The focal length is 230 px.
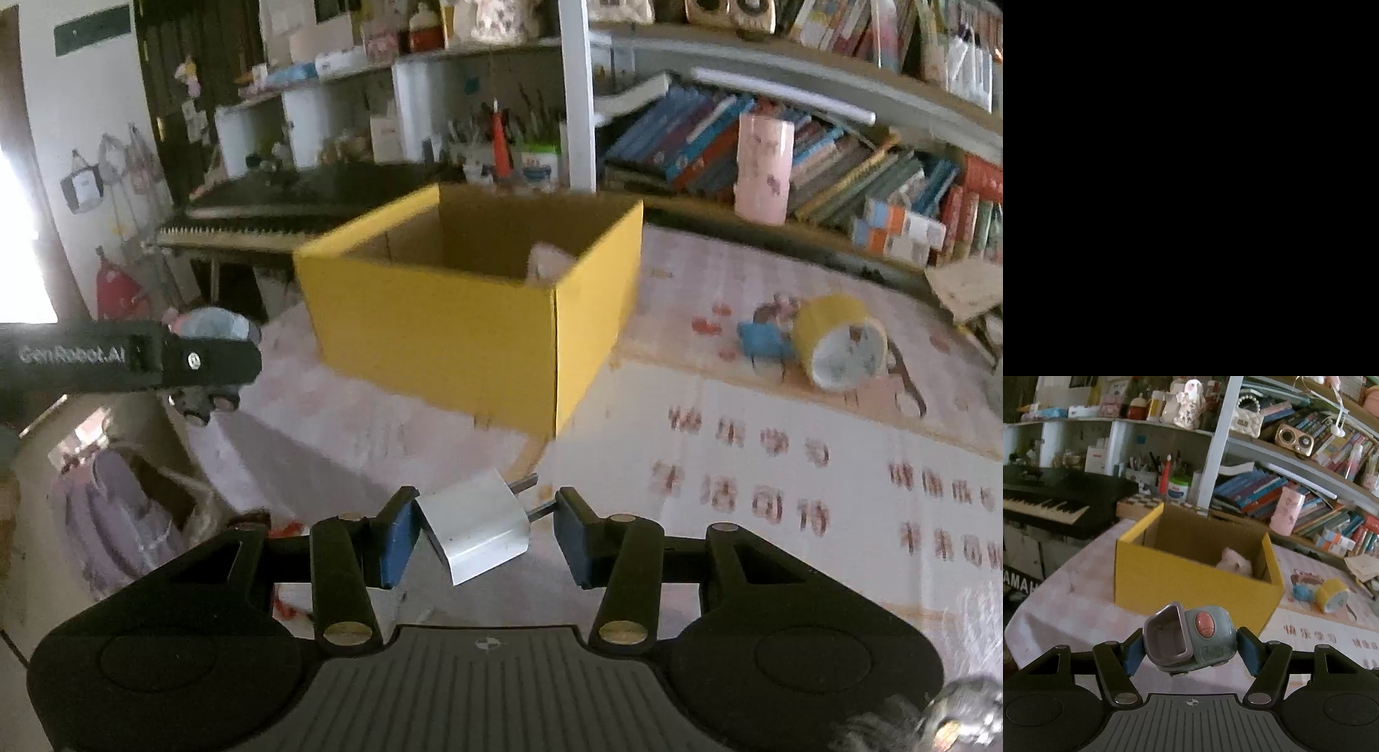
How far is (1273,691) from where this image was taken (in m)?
0.059

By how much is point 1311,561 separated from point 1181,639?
29.58 inches

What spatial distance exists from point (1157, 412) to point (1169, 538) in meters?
0.515

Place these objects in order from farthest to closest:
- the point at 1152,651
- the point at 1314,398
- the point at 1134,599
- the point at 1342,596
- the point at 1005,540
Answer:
1. the point at 1005,540
2. the point at 1314,398
3. the point at 1342,596
4. the point at 1134,599
5. the point at 1152,651

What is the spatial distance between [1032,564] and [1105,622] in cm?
110.9

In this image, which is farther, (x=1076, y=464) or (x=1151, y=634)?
(x=1076, y=464)

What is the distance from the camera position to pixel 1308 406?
57.9cm

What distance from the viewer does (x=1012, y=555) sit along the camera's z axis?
3.621ft

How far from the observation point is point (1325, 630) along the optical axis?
416 mm

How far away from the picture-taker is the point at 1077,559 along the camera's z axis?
0.427m

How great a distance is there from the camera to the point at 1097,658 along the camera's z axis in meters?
0.081

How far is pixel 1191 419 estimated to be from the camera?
646mm

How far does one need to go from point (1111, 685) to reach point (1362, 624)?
25.36 inches

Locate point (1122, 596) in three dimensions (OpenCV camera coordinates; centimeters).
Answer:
(-10.6, 4.9, 33.7)

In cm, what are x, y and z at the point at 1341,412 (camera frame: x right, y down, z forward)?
(47.1, -49.4, 48.1)

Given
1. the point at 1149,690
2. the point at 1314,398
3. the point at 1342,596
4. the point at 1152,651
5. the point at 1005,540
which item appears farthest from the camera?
the point at 1005,540

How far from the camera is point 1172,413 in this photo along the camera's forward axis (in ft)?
1.915

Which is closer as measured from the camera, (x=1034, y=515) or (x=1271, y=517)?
(x=1034, y=515)

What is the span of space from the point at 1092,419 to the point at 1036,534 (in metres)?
0.650

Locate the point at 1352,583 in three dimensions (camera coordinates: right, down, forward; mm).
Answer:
(586, 64, 677)

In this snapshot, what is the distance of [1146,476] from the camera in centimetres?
87.8

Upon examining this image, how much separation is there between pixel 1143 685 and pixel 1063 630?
0.141 m

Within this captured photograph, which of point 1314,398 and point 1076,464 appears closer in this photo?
point 1314,398
